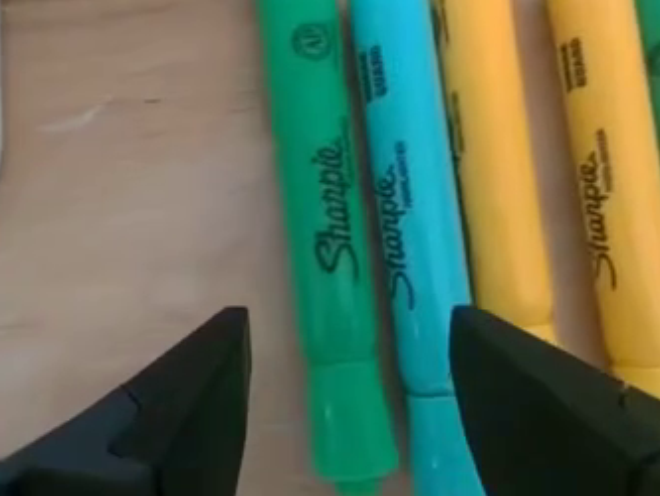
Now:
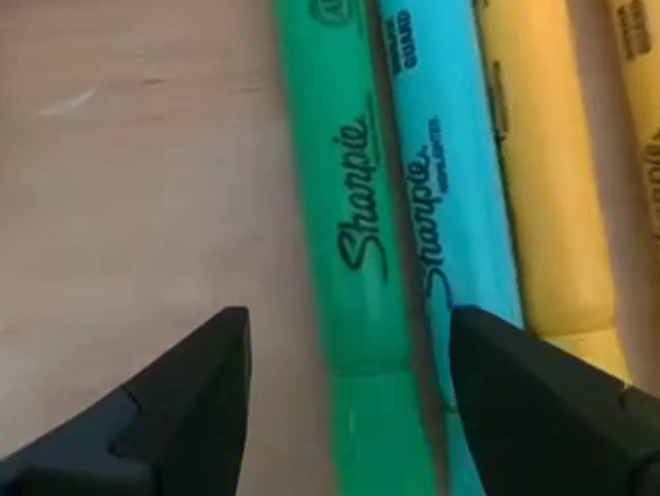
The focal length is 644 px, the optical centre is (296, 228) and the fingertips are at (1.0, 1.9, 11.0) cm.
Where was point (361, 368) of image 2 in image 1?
[334, 358]
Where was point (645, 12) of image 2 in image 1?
[582, 51]
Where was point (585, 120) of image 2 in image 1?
[530, 145]
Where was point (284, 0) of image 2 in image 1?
[270, 35]
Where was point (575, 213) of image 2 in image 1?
[520, 224]
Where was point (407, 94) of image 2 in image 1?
[377, 120]
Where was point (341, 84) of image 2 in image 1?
[320, 111]
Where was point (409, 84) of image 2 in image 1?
[379, 111]
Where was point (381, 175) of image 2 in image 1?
[354, 191]
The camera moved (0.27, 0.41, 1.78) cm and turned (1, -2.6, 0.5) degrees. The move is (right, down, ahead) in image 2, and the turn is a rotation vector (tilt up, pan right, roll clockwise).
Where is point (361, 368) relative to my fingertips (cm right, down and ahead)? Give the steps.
Same point in image 1: (334, 358)
Lens distortion: small
Corrected for the turn = (334, 358) rotated by (-1, 2.6, -0.5) degrees = (365, 370)
Disparity in x = 365 - 361 = 4 px, too small to triangulate
Estimated depth ≈ 11.8 cm
Right of the camera = (x - centre x) × depth / focal length = (361 - 296) × 11.8 / 644 = 1.2 cm
Down from the camera = (y - centre y) × depth / focal length = (368 - 228) × 11.8 / 644 = 2.6 cm
Offset = (right, down, depth) - fingertips = (1.2, 2.6, 11.8) - (1.0, 1.9, 11.0) = (0.2, 0.7, 0.8) cm
Would the fingertips close on that exact spot? maybe
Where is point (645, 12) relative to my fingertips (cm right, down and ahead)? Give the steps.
Same point in image 1: (582, 51)
Lens distortion: small
Corrected for the turn = (582, 51) rotated by (-1, 2.6, -0.5) degrees = (615, 57)
Disparity in y = 57 - 12 = 45 px
Pixels from centre = 57 - 228 = -171 px
Depth = (focal length × move down - pixels from centre × move ahead) / disparity = (644 × 0.41 - (-171) × 1.78) / 45 = (264.04 - (-304.38)) / 45 = 568.42 / 45 = 12.6 cm
Right of the camera = (x - centre x) × depth / focal length = (645 - 296) × 12.6 / 644 = 6.8 cm
Down from the camera = (y - centre y) × depth / focal length = (12 - 228) × 12.6 / 644 = -4.2 cm
Offset = (right, down, depth) - fingertips = (6.8, -4.2, 12.6) - (1.0, 1.9, 11.0) = (5.8, -6.1, 1.6) cm
Would the fingertips close on that exact spot? no
